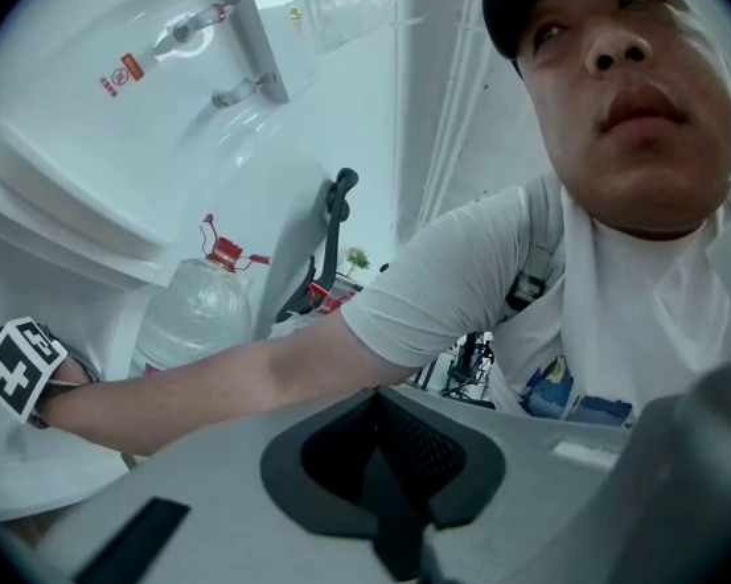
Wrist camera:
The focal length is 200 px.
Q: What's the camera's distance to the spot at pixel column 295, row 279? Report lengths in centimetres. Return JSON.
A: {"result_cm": 108.9}
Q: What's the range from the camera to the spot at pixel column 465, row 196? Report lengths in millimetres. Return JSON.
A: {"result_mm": 3888}
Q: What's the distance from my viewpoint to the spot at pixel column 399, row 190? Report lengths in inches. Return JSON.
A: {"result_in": 112.9}
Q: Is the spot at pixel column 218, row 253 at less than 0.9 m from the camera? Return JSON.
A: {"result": true}
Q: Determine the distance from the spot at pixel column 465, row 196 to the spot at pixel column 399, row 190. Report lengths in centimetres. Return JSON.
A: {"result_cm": 208.1}
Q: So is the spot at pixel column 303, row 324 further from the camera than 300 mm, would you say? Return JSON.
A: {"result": true}
